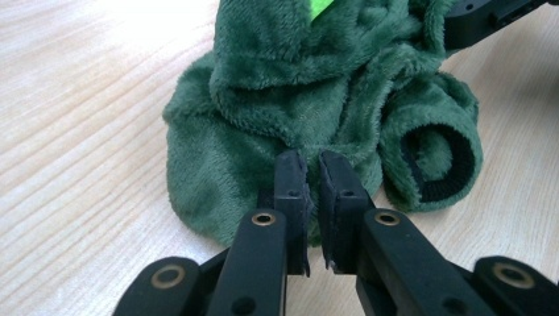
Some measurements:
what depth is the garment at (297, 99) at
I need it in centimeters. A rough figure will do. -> 10 cm
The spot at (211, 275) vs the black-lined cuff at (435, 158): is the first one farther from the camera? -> no
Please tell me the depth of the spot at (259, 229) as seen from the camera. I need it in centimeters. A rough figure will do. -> 7 cm
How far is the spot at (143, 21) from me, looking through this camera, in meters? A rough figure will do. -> 0.20 m
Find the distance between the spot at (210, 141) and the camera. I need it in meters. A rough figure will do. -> 0.10 m
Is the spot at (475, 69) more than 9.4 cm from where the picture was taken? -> yes
